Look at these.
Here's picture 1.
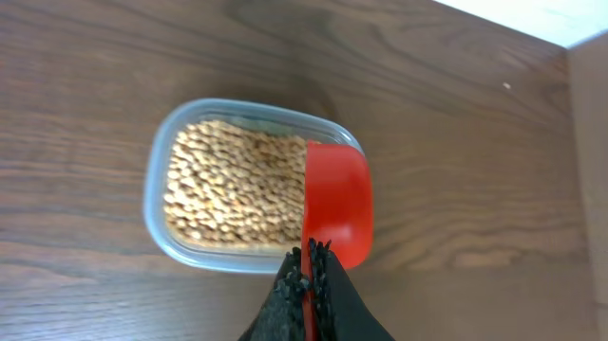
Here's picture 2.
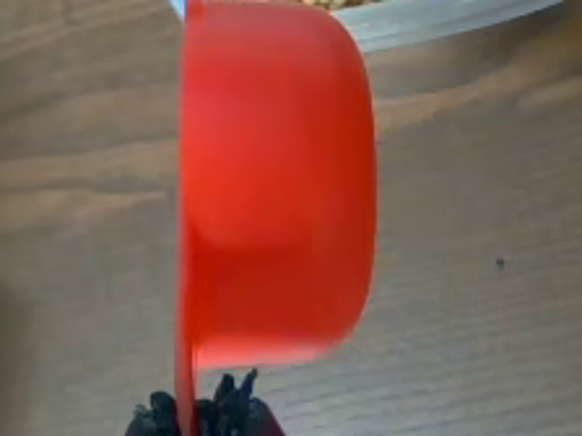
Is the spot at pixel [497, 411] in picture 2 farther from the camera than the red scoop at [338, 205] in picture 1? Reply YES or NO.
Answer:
YES
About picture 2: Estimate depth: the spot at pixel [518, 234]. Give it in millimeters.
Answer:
311
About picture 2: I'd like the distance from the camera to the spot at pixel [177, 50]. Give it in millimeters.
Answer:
343
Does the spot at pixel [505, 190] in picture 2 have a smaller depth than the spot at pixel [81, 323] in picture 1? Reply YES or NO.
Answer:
NO
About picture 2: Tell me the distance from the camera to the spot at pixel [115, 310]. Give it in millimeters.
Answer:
337
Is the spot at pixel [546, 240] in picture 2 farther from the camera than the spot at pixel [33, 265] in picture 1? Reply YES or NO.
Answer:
YES
